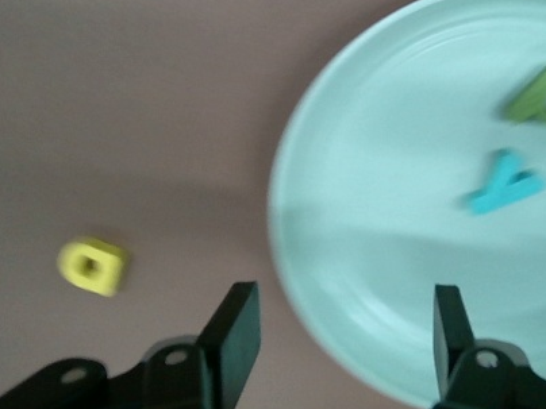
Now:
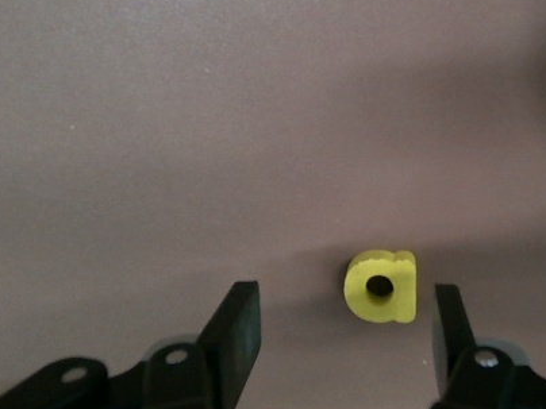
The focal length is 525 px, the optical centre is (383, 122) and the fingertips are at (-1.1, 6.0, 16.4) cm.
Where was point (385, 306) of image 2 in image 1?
[85, 278]
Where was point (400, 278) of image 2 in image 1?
[101, 264]
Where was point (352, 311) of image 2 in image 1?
[60, 272]
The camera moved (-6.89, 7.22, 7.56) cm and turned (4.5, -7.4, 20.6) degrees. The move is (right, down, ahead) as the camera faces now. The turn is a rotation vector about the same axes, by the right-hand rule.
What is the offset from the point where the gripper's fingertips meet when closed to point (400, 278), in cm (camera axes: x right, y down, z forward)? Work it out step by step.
In image 1: (101, 264)
Lens distortion: small
Without the rotation = (101, 264) rotated by (-4.5, 7.4, -20.6) degrees = (247, 377)
Disparity in x = 247 − 400 = -153 px
Pixels from centre = 247 − 383 = -136 px
Depth = (focal length × move right − pixels from centre × move ahead) / disparity = (525 × (-6.89) − (-136) × 7.56) / (-153) = (-3617.25 − (-1028.16)) / (-153) = -2589.09 / (-153) = 16.9 cm
Right of the camera = (x − centre x) × depth / focal length = (400 − 383) × 16.9 / 525 = 0.5 cm
Down from the camera = (y − centre y) × depth / focal length = (278 − 122) × 16.9 / 525 = 5.0 cm
From the fingertips = (right, down, depth) − fingertips = (0.5, 5.0, 16.9) − (-1.1, 6.0, 16.4) = (1.6, -1.0, 0.5) cm
Between the fingers? maybe
